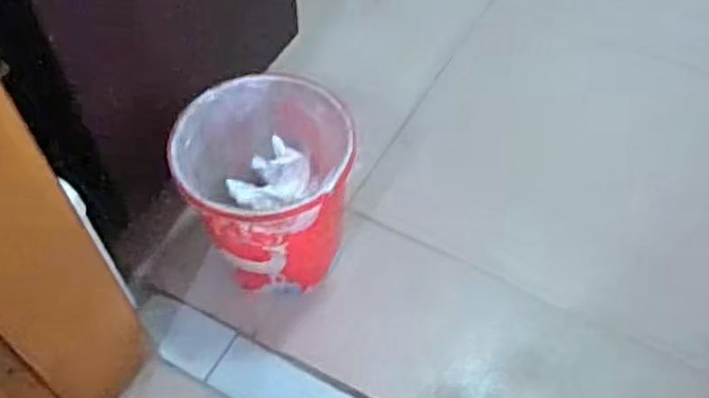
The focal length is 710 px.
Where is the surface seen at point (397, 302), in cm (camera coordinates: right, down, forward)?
(6.3, 15.0, 104.1)

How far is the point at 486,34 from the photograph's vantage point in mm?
1471

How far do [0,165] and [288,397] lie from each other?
0.516 meters

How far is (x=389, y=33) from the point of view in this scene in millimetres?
1477

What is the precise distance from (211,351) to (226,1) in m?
0.494

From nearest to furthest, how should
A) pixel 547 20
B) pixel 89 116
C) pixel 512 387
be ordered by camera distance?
pixel 89 116, pixel 512 387, pixel 547 20

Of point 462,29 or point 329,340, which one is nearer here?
point 329,340

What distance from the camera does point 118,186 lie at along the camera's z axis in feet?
3.037

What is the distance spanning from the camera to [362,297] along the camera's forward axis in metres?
1.046

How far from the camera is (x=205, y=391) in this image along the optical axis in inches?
39.04

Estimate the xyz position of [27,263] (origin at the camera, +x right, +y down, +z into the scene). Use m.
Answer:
(-0.337, 0.067, 0.732)

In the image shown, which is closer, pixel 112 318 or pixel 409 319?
pixel 112 318

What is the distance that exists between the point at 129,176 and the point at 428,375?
492mm

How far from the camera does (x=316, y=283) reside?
105.7cm

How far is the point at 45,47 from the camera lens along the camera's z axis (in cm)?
74.3

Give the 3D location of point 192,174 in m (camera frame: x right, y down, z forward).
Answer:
(-0.229, -0.035, 1.002)

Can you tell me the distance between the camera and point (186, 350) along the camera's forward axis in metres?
1.018

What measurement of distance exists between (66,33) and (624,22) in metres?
1.116

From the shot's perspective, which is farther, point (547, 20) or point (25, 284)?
point (547, 20)

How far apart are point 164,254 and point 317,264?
0.241 meters

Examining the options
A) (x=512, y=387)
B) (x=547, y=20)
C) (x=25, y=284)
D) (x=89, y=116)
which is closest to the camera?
(x=25, y=284)

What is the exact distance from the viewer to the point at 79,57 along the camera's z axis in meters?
0.788

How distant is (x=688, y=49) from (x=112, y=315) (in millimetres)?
1211
